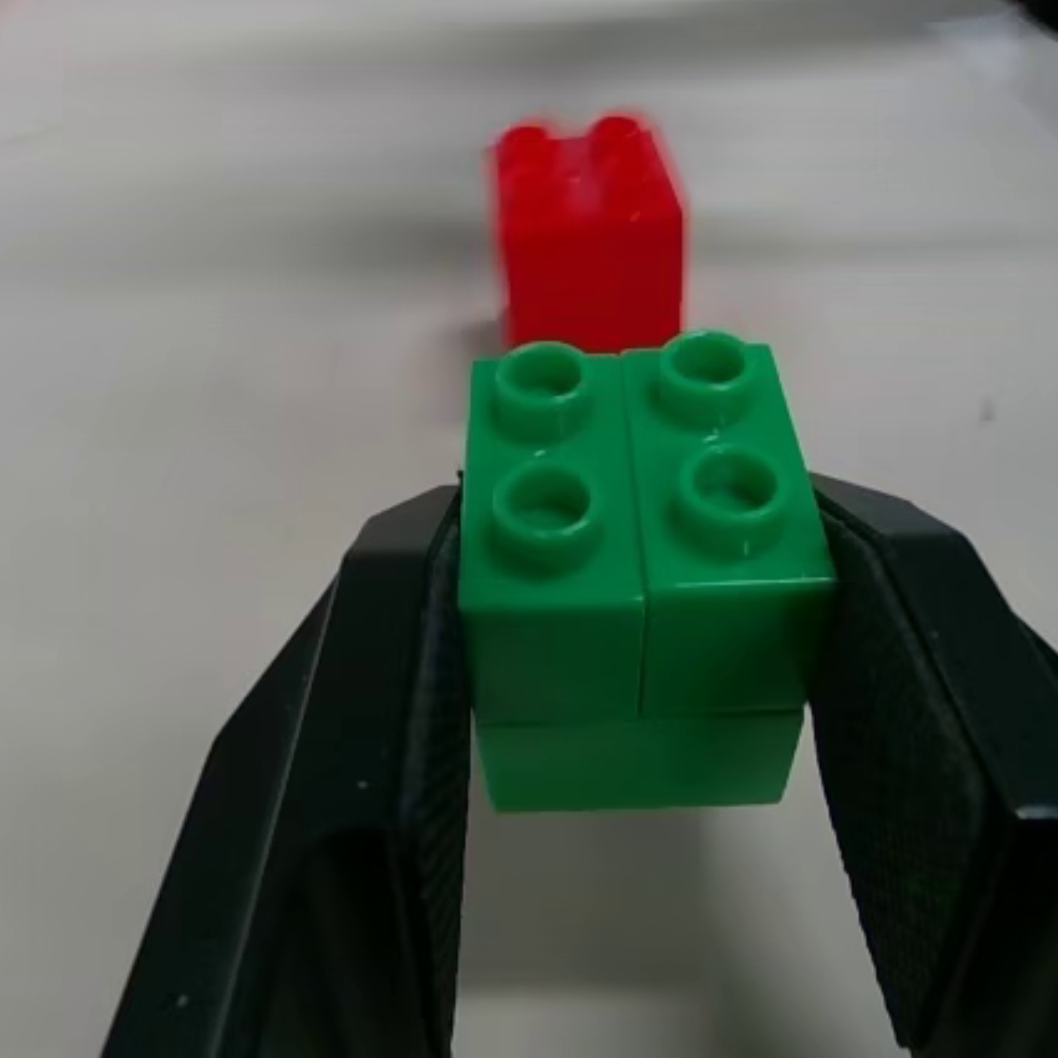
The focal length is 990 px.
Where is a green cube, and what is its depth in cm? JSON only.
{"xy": [553, 583], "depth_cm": 8.0}
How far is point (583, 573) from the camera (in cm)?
8.0
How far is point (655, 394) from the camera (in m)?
0.095
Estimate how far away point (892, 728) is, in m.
0.069
